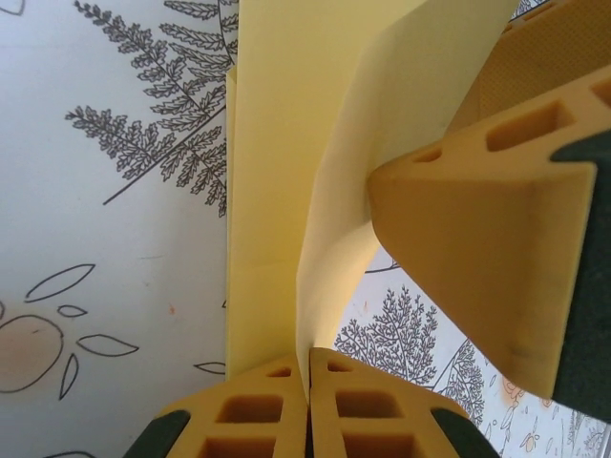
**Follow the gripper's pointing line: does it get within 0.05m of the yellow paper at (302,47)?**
Nope.

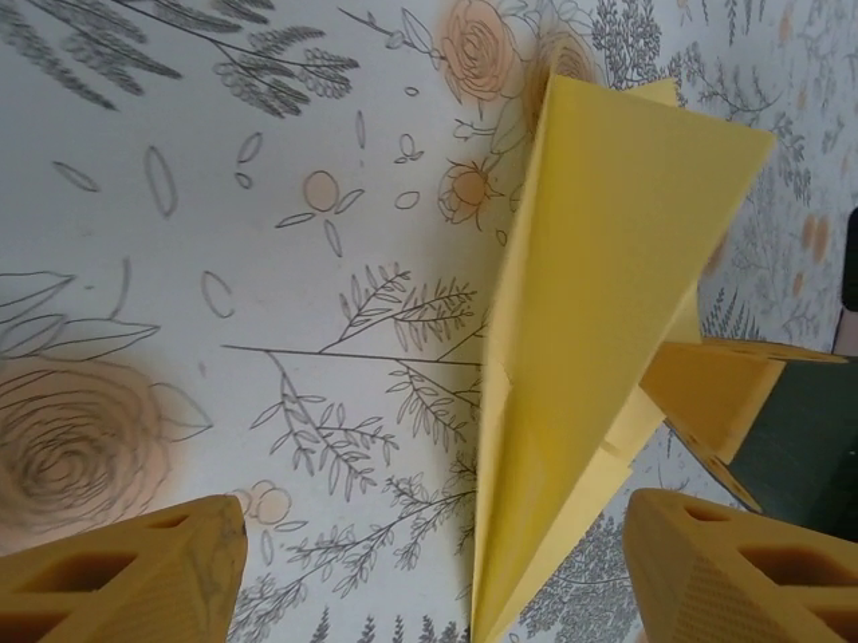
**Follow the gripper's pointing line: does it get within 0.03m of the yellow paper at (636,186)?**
Nope.

